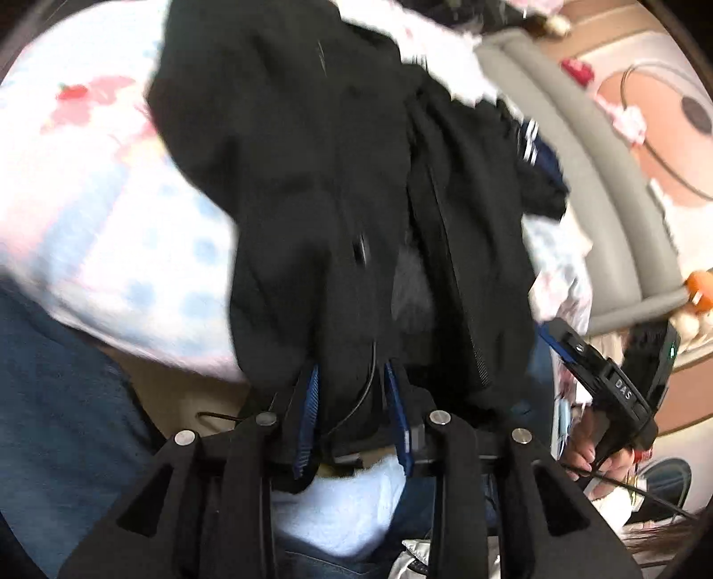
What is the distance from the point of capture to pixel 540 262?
471 mm

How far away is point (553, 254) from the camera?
0.488 metres

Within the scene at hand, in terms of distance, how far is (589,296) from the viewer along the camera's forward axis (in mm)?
546

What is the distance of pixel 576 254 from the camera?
0.533 m

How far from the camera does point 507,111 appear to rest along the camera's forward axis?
0.394 meters

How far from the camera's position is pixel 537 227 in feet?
1.599

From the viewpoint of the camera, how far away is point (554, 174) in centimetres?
43.3

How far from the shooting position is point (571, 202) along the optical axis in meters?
0.736

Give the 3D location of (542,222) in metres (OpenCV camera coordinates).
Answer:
(0.427, -0.167, 0.498)

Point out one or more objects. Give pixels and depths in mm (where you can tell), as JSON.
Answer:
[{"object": "bedspread", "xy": [112, 201]}, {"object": "dark navy garment", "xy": [539, 178], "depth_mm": 416}, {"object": "black zip jacket", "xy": [312, 178]}]
